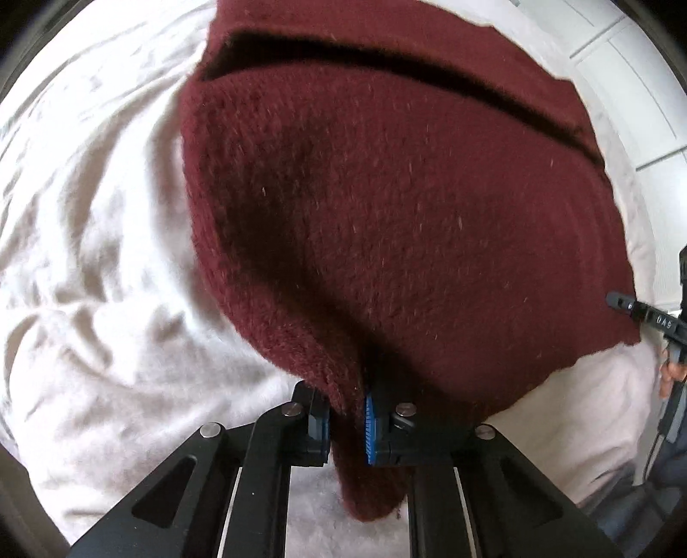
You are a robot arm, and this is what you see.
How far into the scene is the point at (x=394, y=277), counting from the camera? ~10.7 cm.
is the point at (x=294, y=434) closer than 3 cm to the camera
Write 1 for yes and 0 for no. 0
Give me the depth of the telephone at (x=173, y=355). Not in the image.
